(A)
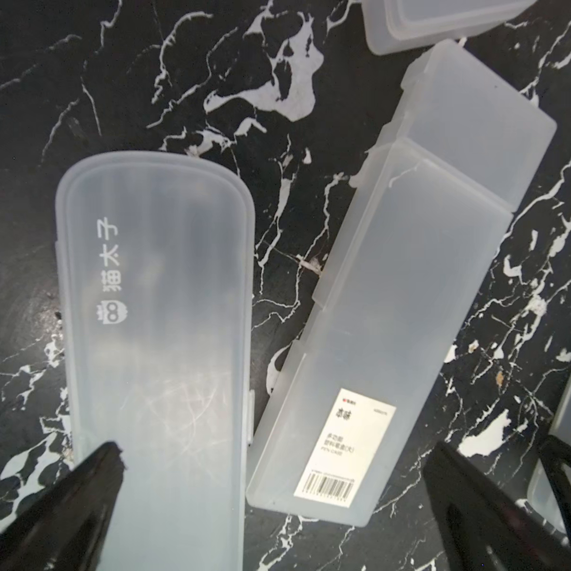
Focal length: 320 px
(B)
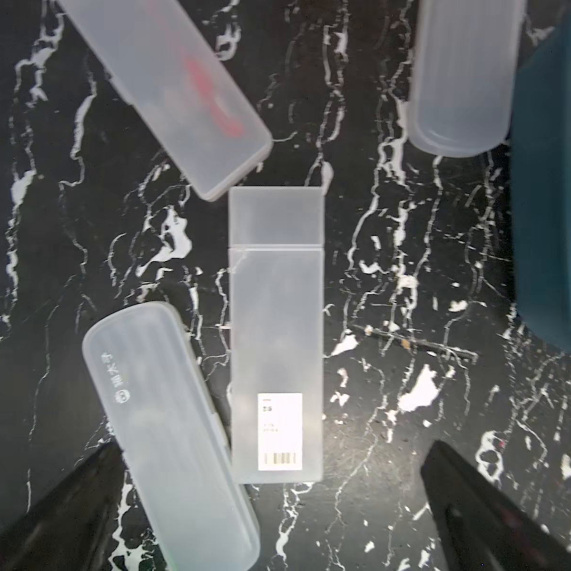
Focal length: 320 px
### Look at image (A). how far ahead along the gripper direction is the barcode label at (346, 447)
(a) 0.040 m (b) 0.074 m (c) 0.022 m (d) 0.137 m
(a)

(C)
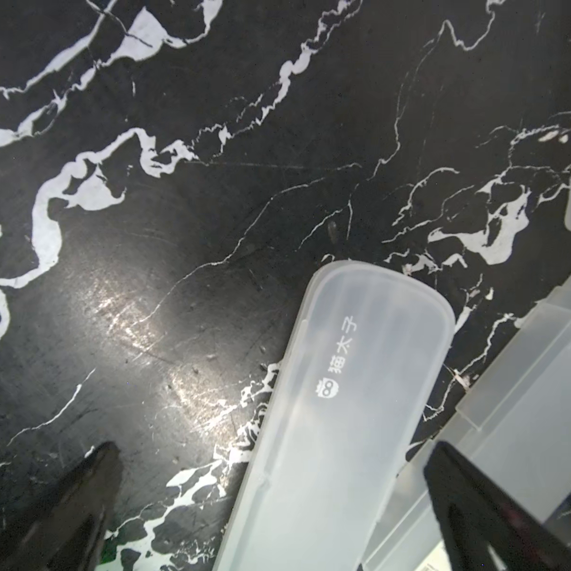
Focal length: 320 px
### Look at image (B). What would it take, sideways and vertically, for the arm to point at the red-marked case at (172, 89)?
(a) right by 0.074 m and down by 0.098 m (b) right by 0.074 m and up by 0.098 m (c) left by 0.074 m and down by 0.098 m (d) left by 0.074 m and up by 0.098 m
(d)

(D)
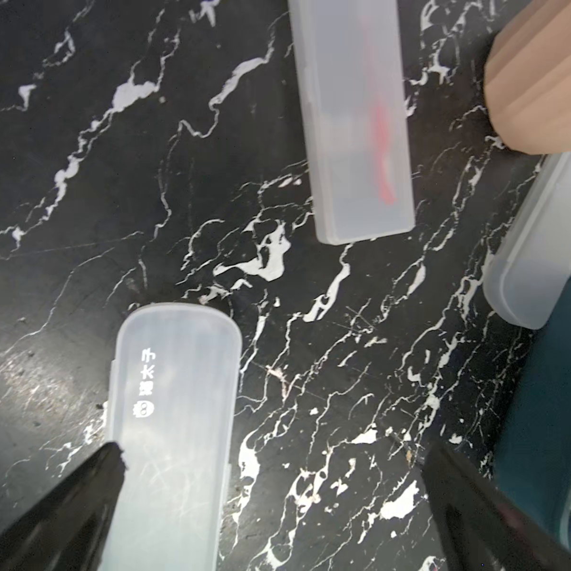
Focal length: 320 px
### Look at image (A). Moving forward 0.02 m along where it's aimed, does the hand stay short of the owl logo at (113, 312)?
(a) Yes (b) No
(a)

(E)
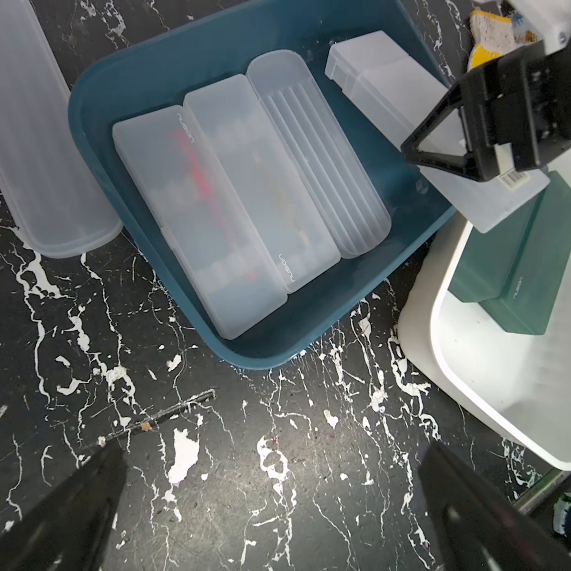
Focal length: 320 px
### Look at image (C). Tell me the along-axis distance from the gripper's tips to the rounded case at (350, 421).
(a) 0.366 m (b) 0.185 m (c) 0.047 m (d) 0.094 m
(c)

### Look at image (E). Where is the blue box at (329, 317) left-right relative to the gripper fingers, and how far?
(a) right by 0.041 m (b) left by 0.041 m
(a)

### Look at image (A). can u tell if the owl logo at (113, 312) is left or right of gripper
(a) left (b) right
(a)

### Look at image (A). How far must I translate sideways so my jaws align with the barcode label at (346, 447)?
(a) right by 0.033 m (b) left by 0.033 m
(a)

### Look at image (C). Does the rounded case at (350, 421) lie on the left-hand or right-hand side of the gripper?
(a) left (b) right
(b)

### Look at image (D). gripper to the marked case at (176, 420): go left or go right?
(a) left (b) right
(a)

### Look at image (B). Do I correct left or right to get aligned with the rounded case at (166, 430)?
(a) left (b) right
(a)

